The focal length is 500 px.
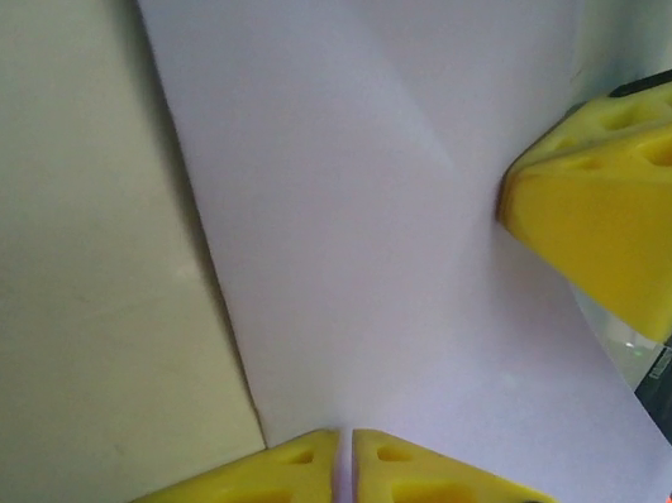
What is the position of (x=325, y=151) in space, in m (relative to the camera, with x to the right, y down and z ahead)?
(-0.001, -0.014, 0.070)

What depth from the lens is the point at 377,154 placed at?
3.09 inches

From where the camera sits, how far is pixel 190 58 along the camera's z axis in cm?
5.3

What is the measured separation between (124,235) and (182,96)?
0.053 ft

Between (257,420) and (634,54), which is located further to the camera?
(634,54)

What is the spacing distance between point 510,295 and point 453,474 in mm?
70

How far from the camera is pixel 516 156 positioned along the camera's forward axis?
111 mm

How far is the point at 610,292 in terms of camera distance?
0.099m

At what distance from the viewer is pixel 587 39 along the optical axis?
0.389 feet

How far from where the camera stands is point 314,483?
0.227 ft

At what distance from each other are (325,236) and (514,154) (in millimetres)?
57

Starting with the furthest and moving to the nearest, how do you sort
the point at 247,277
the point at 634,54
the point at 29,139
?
1. the point at 634,54
2. the point at 247,277
3. the point at 29,139

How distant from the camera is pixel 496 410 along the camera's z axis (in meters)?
0.147

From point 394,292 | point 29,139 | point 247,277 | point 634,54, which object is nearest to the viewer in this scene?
point 29,139

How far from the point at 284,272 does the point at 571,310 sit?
134 mm

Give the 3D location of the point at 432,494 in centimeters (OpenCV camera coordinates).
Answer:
(1.4, 3.5, 7.0)

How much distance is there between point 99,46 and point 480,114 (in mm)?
70

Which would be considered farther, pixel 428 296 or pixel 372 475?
pixel 428 296

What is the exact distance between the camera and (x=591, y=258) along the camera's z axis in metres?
0.099

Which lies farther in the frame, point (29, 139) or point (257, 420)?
point (257, 420)

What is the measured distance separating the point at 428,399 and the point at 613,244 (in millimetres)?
52

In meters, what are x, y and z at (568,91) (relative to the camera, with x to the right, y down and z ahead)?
(0.056, -0.038, 0.120)

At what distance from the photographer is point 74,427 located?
0.055 meters
